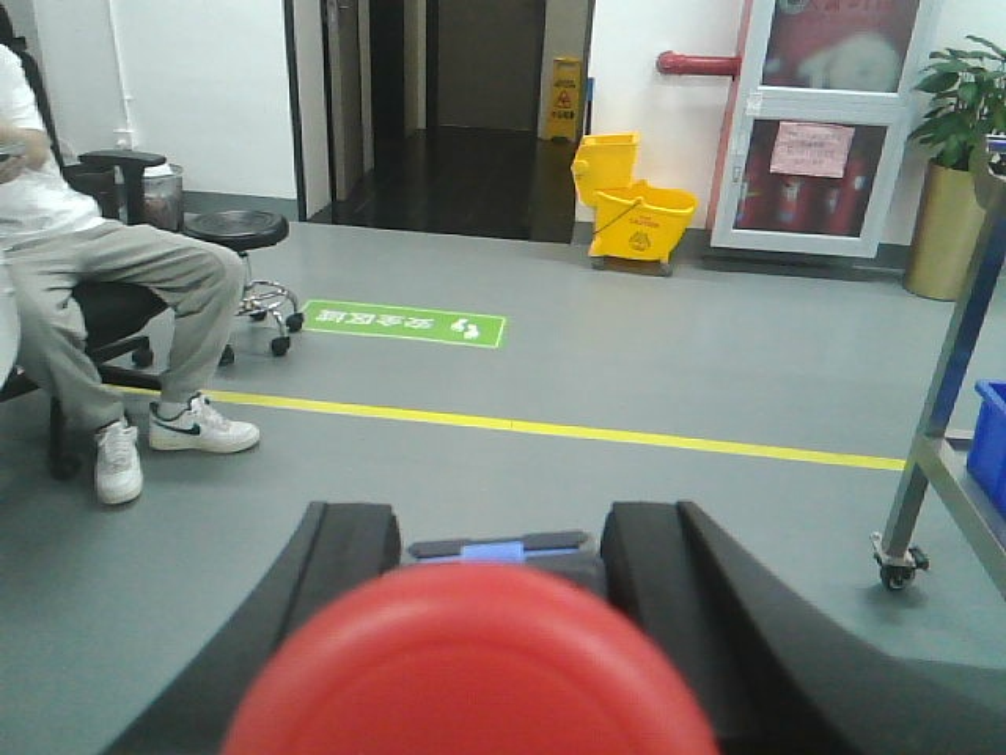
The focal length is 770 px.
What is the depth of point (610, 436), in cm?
214.9
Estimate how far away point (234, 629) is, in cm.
8.5
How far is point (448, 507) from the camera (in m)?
1.833
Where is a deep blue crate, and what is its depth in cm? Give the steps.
Pixel: (986, 456)
Endpoints: (986, 381), (986, 493)
Apparent size = 493 − 381 = 112 px
True size ≈ 19.0 cm
Distance from the camera = focal length × true size ÷ apparent size = 770 × 19.0 ÷ 112 = 130.6 cm
